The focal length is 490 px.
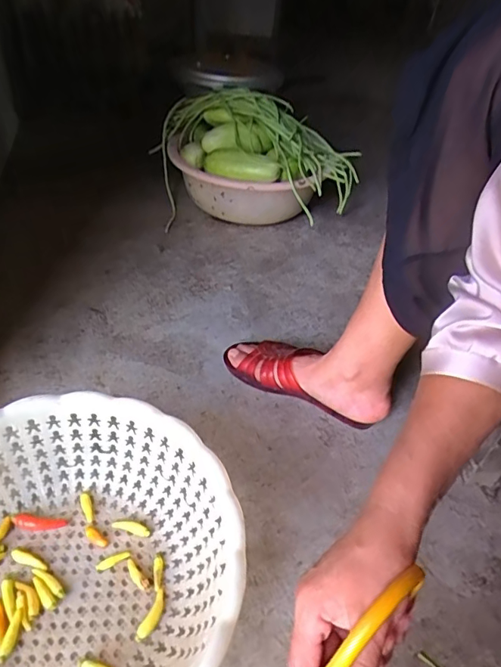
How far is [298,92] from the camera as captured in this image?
1.562 m

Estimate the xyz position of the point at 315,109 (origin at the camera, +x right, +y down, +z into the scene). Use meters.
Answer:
(0.220, -0.754, 1.632)

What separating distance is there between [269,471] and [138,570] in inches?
7.70

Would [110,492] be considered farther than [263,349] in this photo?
No

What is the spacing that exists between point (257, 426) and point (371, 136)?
147.4 centimetres

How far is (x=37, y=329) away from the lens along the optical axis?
0.795 metres

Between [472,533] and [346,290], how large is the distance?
0.481 meters

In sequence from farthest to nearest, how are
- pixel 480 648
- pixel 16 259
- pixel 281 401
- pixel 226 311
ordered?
pixel 16 259, pixel 226 311, pixel 281 401, pixel 480 648

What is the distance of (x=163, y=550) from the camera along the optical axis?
537mm

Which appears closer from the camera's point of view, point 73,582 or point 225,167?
point 73,582

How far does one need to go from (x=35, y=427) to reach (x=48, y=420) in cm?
1.6

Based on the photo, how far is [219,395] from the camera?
28.29 inches

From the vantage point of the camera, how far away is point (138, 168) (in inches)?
50.14

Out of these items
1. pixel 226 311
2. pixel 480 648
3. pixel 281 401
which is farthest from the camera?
pixel 226 311

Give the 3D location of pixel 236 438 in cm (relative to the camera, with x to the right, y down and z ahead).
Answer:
(-1.9, 14.3, 66.3)

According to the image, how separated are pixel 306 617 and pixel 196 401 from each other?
411 mm

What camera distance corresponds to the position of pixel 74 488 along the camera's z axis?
579mm

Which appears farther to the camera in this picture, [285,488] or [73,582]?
[285,488]

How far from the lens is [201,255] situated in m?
1.012

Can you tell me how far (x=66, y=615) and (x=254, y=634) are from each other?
7.39 inches

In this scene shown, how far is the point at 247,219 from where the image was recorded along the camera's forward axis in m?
1.131

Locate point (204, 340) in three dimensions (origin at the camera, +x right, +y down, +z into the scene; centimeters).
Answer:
(-7.6, 1.2, 80.2)

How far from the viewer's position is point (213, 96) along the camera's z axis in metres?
1.182
